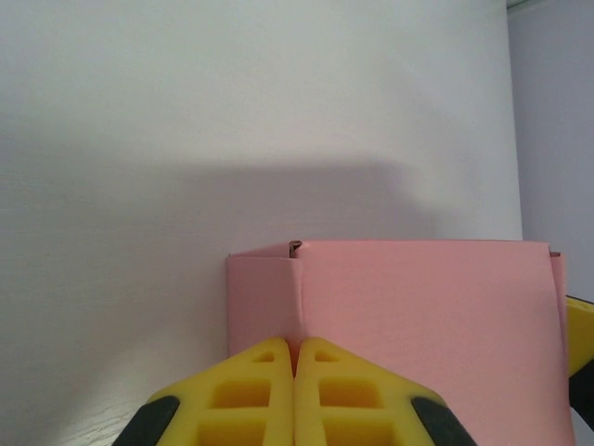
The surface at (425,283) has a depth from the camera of twelve centimetres.
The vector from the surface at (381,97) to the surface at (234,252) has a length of sixteen centimetres.
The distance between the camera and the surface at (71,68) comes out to ten centimetres.
